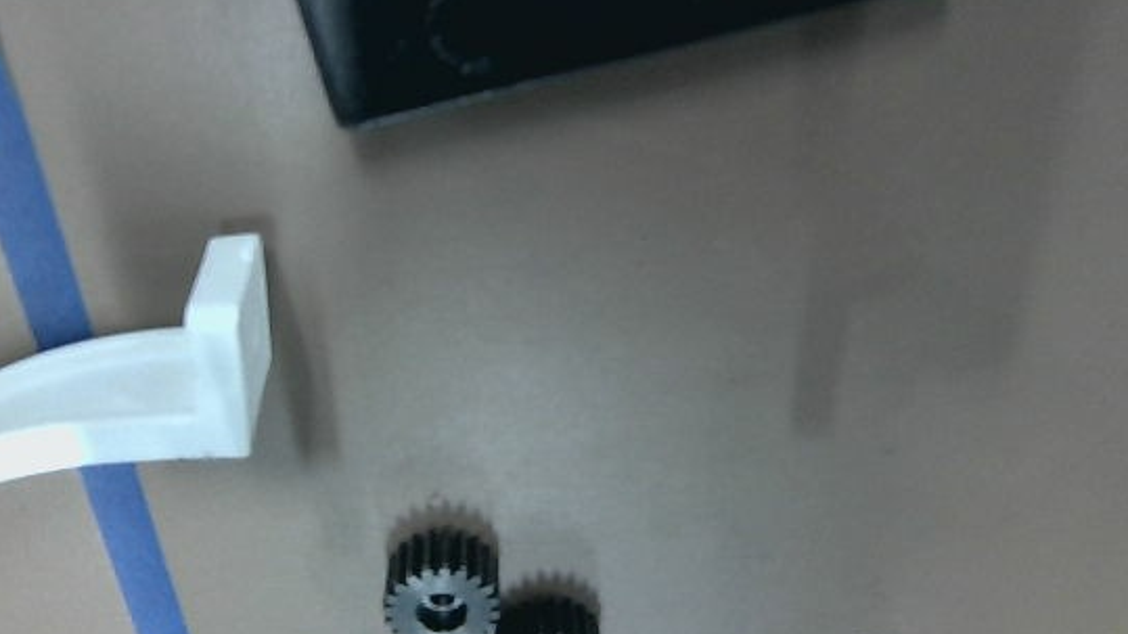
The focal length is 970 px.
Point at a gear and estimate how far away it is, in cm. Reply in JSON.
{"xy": [442, 597], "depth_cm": 18.2}
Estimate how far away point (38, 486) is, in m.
0.17
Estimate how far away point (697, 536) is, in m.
0.18
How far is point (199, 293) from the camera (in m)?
0.14
